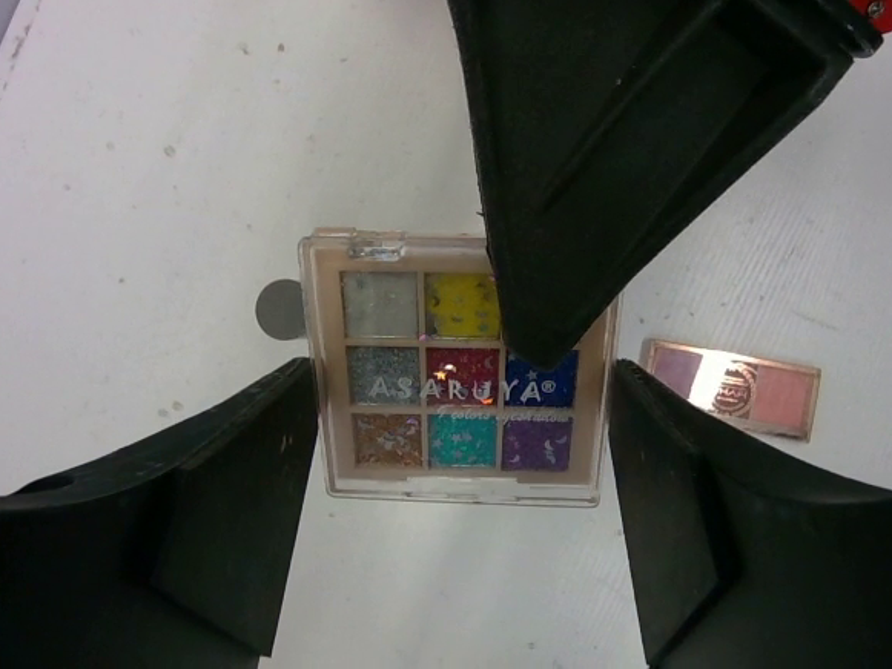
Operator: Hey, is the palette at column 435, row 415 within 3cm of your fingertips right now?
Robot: yes
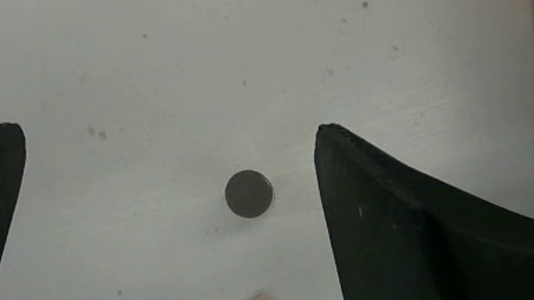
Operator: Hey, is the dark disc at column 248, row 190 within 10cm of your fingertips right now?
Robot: no
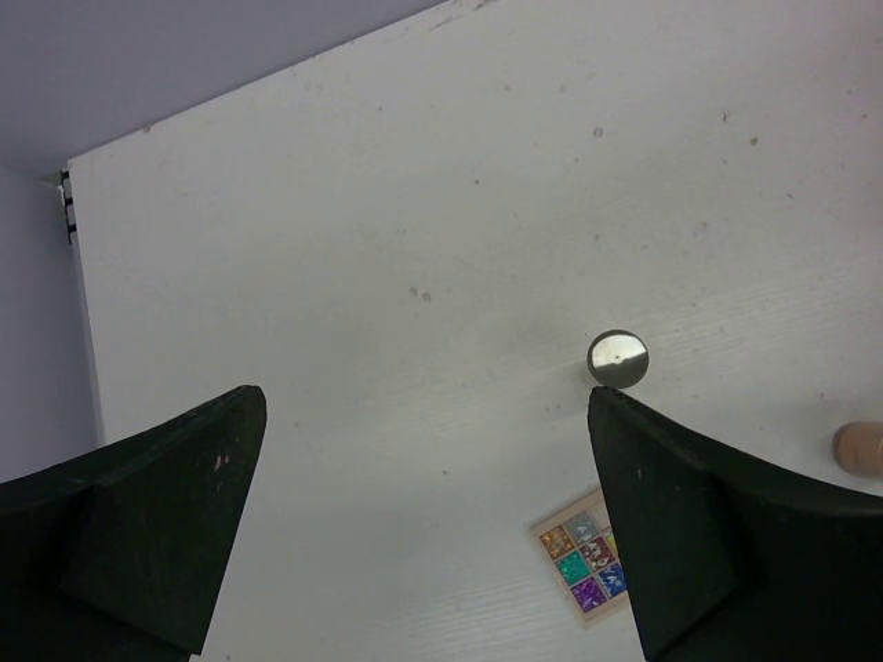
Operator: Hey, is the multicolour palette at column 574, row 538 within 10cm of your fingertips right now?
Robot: no
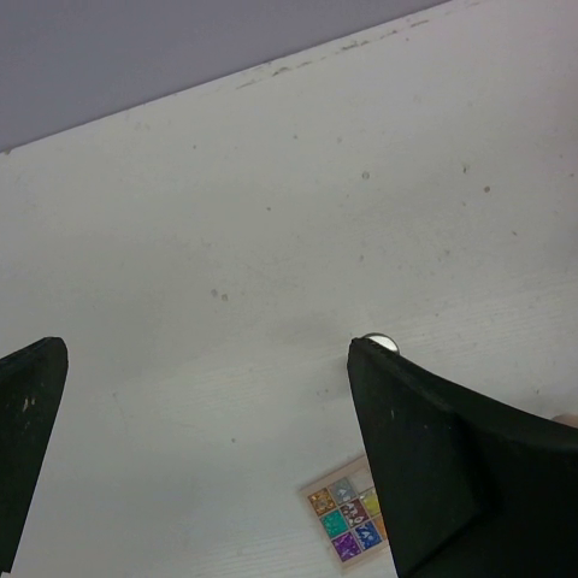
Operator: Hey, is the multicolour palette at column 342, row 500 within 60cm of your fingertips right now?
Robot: yes
